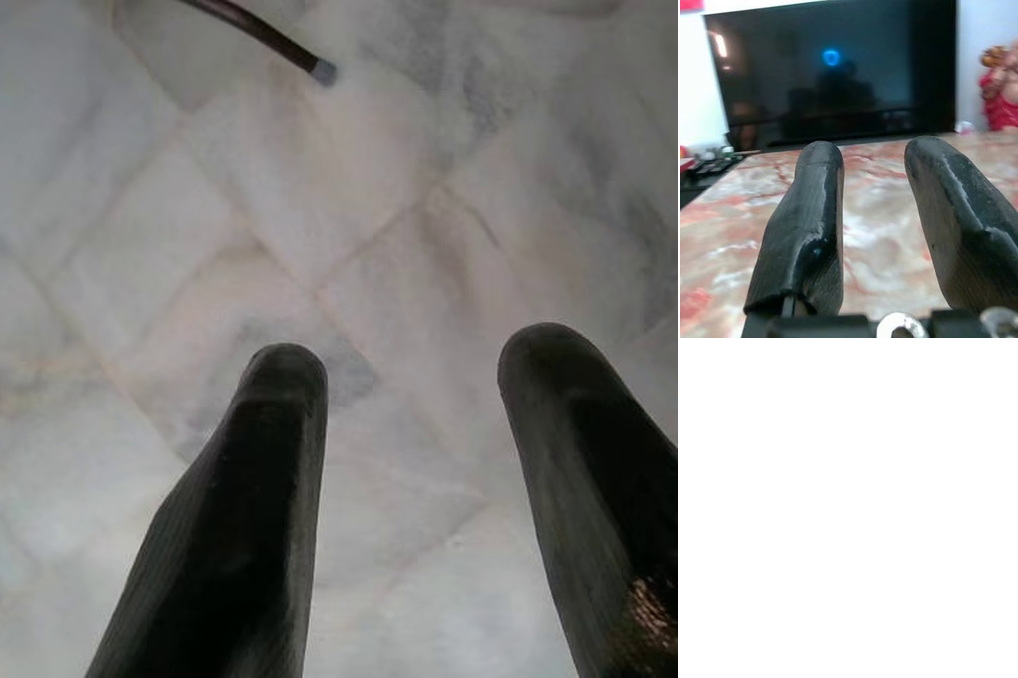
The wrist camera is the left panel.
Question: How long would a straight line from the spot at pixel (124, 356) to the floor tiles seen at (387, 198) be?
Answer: Around 37.5 centimetres, point to point.

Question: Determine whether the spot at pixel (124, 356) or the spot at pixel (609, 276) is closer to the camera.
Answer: That would be the spot at pixel (609, 276).

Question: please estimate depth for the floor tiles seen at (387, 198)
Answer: I'd say 67.5 centimetres.

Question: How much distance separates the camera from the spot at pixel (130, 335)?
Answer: 73.0 centimetres.

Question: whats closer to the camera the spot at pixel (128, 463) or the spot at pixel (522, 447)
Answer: Looks like the spot at pixel (522, 447).

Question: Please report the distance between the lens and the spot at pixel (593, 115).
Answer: Approximately 64.4 centimetres.

